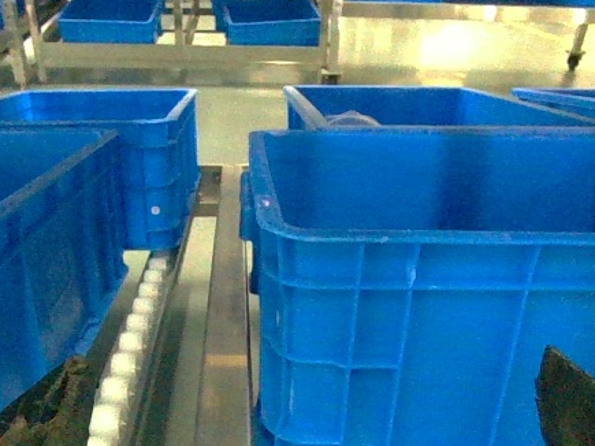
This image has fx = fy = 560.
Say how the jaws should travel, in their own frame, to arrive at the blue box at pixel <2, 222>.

16.3 centimeters to the left / 7.5 centimeters down / 21.5 centimeters forward

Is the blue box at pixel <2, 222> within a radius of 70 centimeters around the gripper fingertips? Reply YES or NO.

YES

